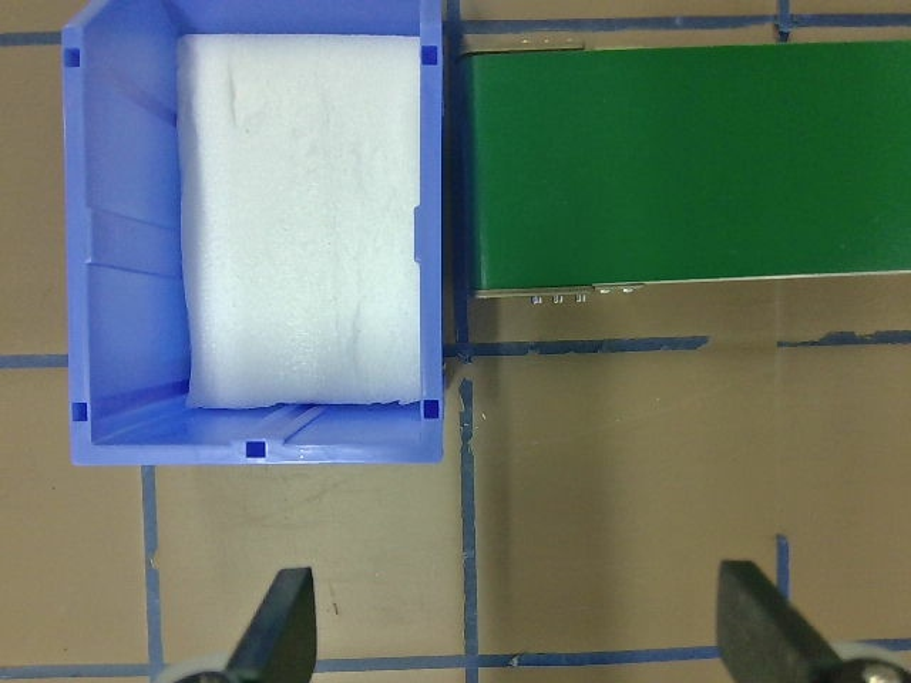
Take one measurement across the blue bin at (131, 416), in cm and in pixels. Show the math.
Real size ≈ 20.1 cm
Edges: (67, 232), (440, 232)
Size in pixels = 440 − 67 = 373 px
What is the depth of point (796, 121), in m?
0.422
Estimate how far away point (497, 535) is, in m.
0.501
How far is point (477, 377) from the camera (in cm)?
49.6
